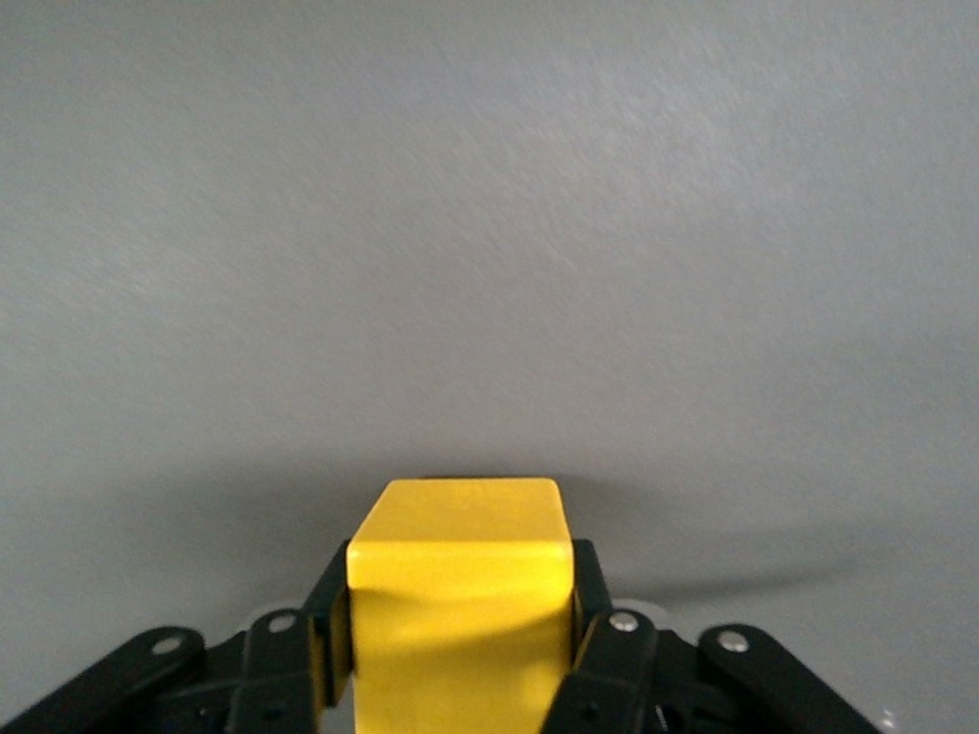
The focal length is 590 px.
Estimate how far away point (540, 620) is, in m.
0.131
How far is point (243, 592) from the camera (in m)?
0.188
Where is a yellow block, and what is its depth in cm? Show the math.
Location: (461, 565)
Edge pixels: (352, 606), (569, 606)
Apparent size = 569 - 352 = 217 px
Physical size ~ 4.8 cm
Depth = focal length * physical size / apparent size = 590 * 4.8 / 217 = 13.1 cm
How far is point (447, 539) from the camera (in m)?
0.133
